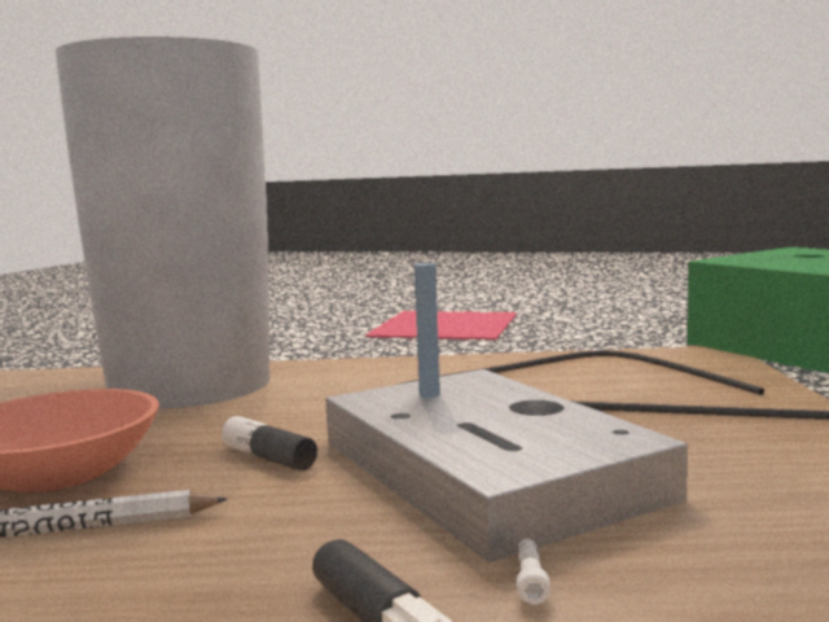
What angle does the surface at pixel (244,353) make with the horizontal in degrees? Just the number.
87

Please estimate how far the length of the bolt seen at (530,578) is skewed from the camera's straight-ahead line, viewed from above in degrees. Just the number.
4

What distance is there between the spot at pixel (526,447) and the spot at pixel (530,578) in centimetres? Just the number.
6.9

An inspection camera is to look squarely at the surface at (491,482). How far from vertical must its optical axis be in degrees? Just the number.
0

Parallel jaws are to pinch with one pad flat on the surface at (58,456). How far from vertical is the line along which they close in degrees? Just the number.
63

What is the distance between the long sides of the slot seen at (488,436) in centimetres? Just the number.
0.7

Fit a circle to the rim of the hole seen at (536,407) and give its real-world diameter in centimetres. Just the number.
2.3

